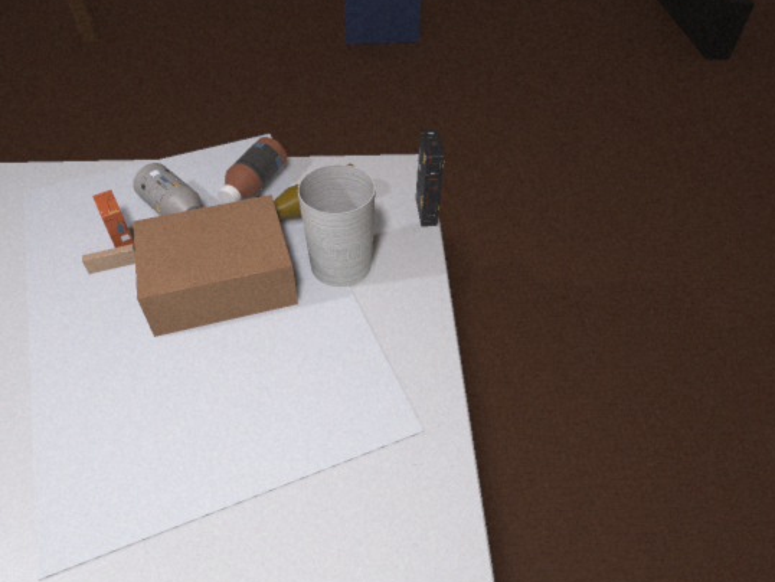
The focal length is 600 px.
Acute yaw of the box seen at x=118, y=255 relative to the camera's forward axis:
69 deg
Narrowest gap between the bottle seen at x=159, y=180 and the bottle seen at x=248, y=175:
2.3cm
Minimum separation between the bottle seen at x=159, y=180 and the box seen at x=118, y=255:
5.6cm
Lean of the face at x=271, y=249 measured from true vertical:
90 deg
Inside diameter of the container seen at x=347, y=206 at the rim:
8.6cm
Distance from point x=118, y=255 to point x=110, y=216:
5.1cm
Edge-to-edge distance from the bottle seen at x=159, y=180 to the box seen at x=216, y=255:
1.9cm
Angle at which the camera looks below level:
49 deg
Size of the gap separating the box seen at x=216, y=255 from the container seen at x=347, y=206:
2.6cm
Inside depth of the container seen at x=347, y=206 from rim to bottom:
12.5cm
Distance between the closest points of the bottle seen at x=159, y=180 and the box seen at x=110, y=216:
3.7cm
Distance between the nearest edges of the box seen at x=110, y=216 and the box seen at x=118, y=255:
1.1cm
